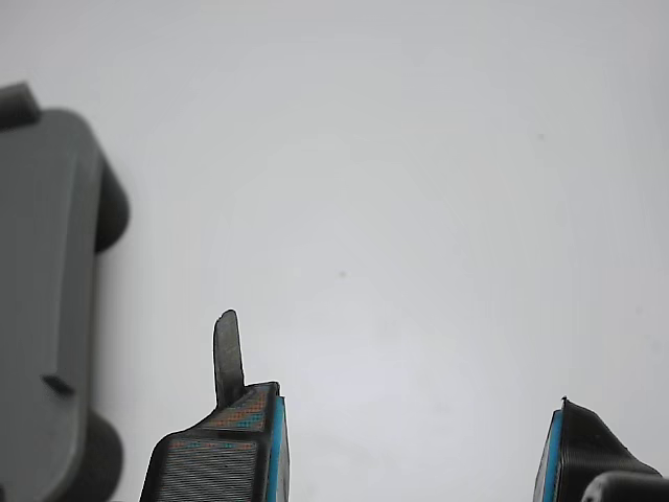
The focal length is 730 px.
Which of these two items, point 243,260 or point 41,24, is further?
point 41,24

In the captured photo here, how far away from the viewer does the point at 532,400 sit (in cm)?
28.2

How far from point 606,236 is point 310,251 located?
136mm

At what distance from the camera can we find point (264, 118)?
34.8cm

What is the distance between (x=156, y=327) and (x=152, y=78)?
0.143m

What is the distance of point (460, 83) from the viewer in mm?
353

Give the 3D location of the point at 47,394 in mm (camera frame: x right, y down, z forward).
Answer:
(-107, 46, 234)

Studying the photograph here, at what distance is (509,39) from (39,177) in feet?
0.826

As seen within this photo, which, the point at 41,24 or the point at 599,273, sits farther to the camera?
the point at 41,24

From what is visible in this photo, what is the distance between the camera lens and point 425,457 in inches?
10.82

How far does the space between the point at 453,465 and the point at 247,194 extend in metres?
0.153

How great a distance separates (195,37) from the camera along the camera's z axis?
0.376 meters

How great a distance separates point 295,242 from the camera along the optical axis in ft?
1.044

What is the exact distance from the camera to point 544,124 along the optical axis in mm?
341

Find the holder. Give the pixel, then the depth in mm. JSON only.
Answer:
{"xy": [42, 313], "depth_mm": 243}

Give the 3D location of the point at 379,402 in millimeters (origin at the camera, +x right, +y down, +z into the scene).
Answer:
(13, 54, 286)

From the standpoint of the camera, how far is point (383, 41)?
368 mm
